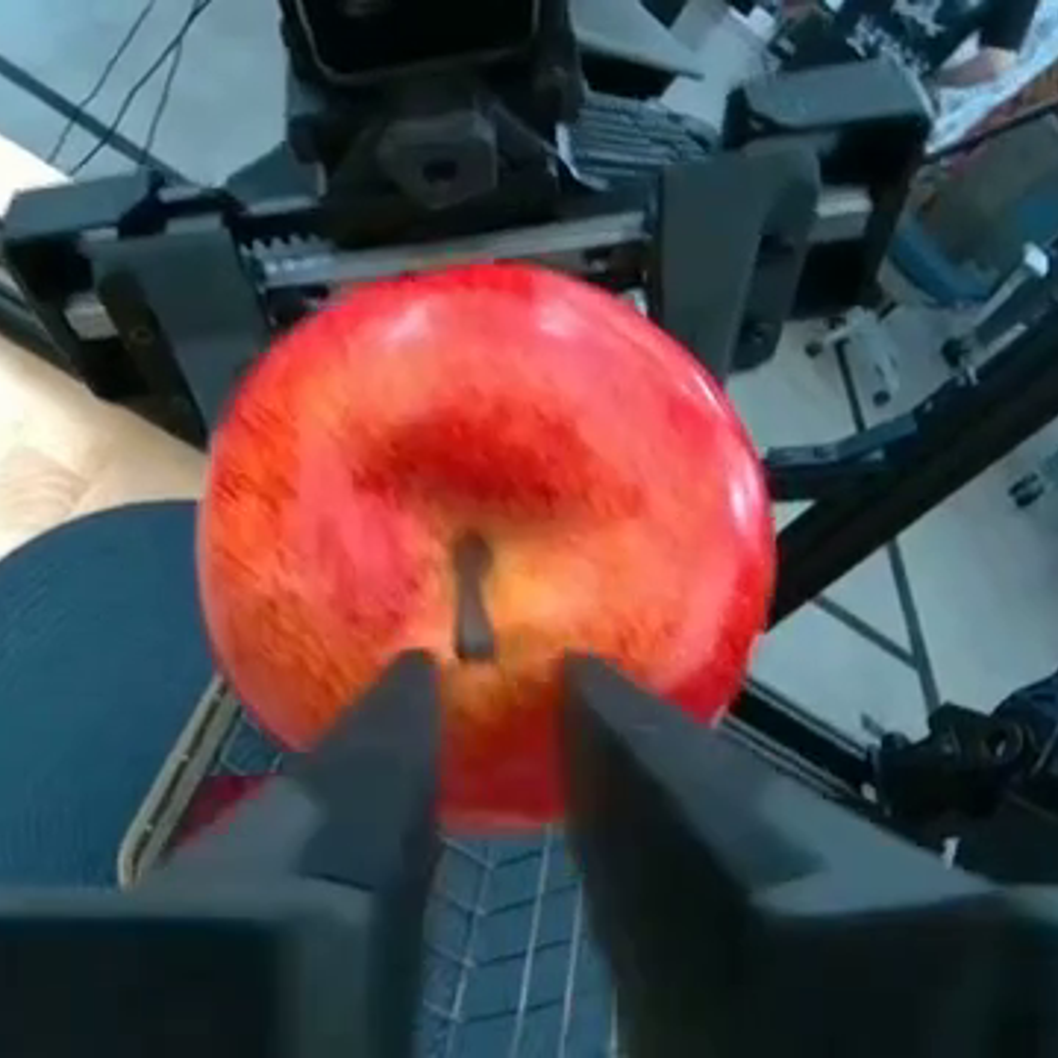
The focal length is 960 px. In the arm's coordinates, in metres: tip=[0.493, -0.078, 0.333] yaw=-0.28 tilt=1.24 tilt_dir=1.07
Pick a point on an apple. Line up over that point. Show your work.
Apple: at (489, 501)
Where the gripper would land: (495, 704)
Offset right in the picture: about -0.009 m
Offset up in the picture: about 0.017 m
Picture right, in the arm's axes = (cos(yaw), sin(yaw)) = (cos(-0.28), sin(-0.28)) = (0.961, -0.276)
Picture up, in the arm's axes = (-sin(yaw), cos(yaw)) = (0.276, 0.961)
Move = offset right * picture right + offset up * picture up = -0.009 * (0.961, -0.276) + 0.017 * (0.276, 0.961) = (-0.004, 0.019) m
New position = tip + move = (0.493, -0.078) + (-0.004, 0.019) = (0.489, -0.059) m
Length of the move = sqrt((-0.004)^2 + 0.019^2) = 0.019 m
Lined up before the move (within 0.02 m)? 0.019 < 0.02, so yes
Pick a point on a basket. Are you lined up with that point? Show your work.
Basket: at (512, 983)
Where the gripper would land: (495, 704)
Offset right in the picture: about 0.238 m
Offset up in the picture: about 0.128 m, after correcting for the viewing angle (in raw pixels, the point is below the landing spot)
Picture right, in the arm's axes = (cos(yaw), sin(yaw)) = (cos(-0.28), sin(-0.28)) = (0.961, -0.276)
Picture up, in the arm's axes = (-sin(yaw), cos(yaw)) = (0.276, 0.961)
Move = offset right * picture right + offset up * picture up = 0.238 * (0.961, -0.276) + 0.128 * (0.276, 0.961) = (0.264, 0.057) m
New position = tip + move = (0.493, -0.078) + (0.264, 0.057) = (0.757, -0.021) m
Length of the move = sqrt(0.264^2 + 0.057^2) = 0.270 m
Lined up (within 0.02 m)? 0.270 >= 0.02, so no
